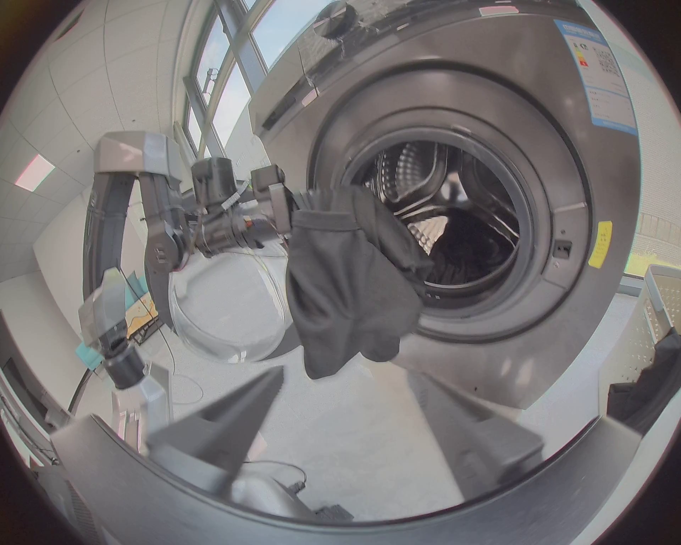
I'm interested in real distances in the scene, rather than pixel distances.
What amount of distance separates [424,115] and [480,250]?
1.438 ft

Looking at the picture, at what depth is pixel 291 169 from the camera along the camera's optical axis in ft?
1.123

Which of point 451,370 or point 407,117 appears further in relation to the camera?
point 451,370

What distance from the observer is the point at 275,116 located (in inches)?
10.68

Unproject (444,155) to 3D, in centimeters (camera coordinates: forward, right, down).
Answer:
(37.4, 25.8, -29.0)

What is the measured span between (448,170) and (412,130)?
0.301 m

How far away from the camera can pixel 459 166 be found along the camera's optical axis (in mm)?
366

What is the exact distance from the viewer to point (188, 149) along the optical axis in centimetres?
244.7

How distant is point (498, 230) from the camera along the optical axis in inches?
15.42

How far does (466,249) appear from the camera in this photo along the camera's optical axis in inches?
17.97

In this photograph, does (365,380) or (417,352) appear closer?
(417,352)

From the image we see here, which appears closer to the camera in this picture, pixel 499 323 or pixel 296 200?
pixel 296 200

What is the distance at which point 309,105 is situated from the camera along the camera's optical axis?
222 mm

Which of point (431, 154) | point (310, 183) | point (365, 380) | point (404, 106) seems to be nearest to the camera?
point (404, 106)

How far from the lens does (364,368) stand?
2.006ft

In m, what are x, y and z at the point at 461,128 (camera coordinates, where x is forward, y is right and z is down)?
(0.141, 0.126, -0.150)

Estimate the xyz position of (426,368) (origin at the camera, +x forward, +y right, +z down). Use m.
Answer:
(0.441, 0.233, 0.263)

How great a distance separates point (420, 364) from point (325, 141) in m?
0.561

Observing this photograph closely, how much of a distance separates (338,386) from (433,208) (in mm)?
657

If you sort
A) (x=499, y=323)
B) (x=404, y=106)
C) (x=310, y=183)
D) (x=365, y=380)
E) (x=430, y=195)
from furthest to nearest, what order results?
(x=365, y=380) → (x=430, y=195) → (x=310, y=183) → (x=499, y=323) → (x=404, y=106)

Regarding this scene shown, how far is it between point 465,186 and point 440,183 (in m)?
0.068

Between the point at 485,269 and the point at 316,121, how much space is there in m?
0.506

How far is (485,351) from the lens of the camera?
276mm
